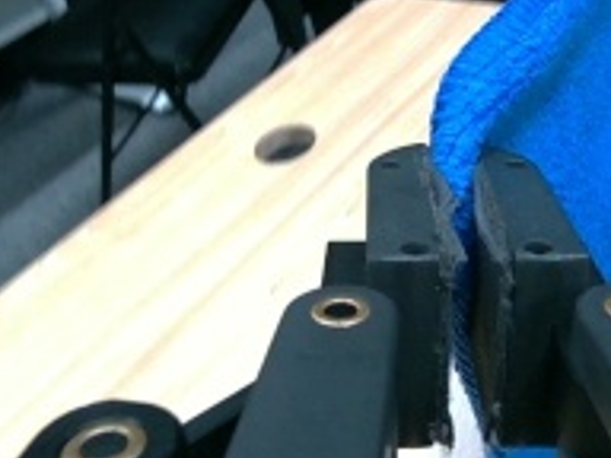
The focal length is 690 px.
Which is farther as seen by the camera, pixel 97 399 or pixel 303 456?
pixel 97 399

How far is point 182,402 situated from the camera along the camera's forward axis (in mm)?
390

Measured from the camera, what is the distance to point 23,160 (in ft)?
6.648

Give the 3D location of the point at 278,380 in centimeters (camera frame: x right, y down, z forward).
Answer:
(-0.2, 1.4, 6.6)

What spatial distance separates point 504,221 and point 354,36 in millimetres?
598

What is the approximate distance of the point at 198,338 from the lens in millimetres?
423

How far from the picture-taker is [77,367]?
1.422 ft

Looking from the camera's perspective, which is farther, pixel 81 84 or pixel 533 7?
pixel 81 84

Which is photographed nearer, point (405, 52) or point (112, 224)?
point (112, 224)

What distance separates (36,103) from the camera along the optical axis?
7.429 ft

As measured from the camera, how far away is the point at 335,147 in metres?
0.530

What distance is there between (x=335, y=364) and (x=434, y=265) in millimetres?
21

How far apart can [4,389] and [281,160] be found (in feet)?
0.781

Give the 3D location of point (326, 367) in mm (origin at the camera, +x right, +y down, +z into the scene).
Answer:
(2, 13, 67)

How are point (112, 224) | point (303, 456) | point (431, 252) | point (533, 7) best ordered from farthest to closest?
point (112, 224) → point (533, 7) → point (431, 252) → point (303, 456)

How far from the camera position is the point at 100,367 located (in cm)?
42.8

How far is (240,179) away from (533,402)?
457 mm

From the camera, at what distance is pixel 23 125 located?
217.6 centimetres

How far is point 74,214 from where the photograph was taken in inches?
69.42

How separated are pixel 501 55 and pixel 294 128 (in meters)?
0.445

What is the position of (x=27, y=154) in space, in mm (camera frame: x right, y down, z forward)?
(-763, -209, 2043)

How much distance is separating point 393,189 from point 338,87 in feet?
1.664

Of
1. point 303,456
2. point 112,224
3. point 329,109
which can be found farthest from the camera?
point 329,109
